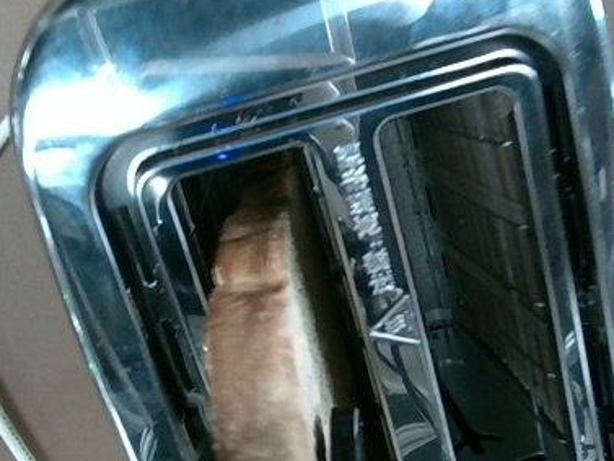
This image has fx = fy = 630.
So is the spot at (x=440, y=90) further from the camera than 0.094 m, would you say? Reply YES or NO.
YES.

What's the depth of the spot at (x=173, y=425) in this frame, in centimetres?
16.5

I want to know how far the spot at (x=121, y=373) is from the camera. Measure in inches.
6.3

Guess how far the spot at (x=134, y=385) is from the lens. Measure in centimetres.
16.1

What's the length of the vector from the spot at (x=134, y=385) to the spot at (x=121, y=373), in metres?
0.004

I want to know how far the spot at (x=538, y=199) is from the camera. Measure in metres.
0.163

